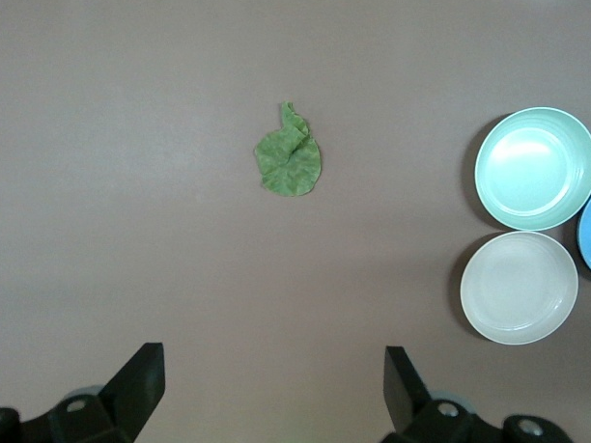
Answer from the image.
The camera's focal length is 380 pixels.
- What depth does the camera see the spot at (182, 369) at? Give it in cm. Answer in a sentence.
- The spot at (182, 369) lies at roughly 66.5 cm from the camera.
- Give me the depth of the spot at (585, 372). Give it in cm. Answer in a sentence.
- Relative to the camera, the spot at (585, 372) sits at a depth of 65.9 cm.
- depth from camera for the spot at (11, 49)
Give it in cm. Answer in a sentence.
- The spot at (11, 49) lies at roughly 60.2 cm from the camera.
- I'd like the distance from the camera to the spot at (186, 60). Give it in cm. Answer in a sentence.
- Seen from the camera, the spot at (186, 60) lies at a depth of 60.2 cm.
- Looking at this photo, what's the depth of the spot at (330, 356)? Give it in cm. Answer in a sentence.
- The photo places the spot at (330, 356) at a depth of 66.0 cm.
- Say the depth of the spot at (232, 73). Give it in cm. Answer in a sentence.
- Looking through the camera, the spot at (232, 73) is about 60.4 cm away.
